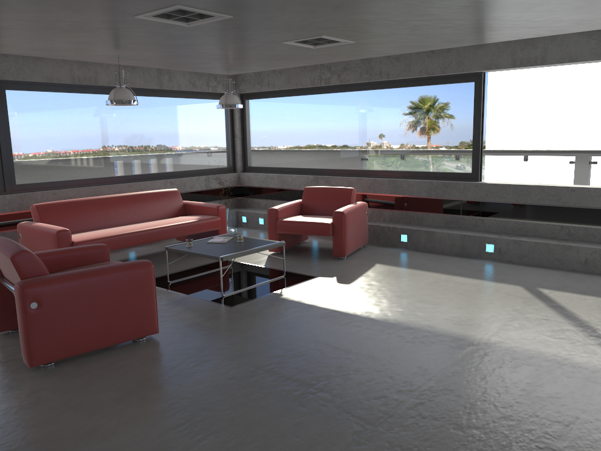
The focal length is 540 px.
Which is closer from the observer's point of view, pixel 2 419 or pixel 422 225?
pixel 2 419

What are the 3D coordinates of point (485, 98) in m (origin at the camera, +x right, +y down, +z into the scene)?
(7.84, -5.38, 22.77)

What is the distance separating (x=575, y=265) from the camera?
643 centimetres

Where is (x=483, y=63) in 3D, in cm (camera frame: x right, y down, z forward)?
(243, -215, 717)

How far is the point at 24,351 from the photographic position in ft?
12.9

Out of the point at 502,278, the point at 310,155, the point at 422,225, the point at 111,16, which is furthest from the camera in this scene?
the point at 310,155

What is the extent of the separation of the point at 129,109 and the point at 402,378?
6693 mm

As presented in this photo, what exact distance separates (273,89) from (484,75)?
12.2ft

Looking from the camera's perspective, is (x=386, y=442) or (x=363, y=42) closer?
(x=386, y=442)

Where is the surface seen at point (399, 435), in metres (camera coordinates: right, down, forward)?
(0.56, 1.18, 3.02)

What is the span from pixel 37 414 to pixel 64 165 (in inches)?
210

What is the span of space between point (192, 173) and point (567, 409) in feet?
25.0

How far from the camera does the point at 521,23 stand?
16.3 feet

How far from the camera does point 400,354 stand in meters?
4.12

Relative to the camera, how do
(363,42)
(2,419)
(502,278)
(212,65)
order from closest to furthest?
(2,419), (363,42), (502,278), (212,65)

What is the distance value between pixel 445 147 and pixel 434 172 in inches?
15.8

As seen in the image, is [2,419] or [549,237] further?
[549,237]

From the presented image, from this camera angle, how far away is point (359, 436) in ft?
9.93

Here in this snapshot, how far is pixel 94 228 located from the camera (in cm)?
723

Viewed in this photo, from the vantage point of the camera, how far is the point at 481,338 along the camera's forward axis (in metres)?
4.40

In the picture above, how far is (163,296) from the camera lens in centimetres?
578

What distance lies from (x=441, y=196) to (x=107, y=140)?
516cm

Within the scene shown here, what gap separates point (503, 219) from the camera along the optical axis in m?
7.30
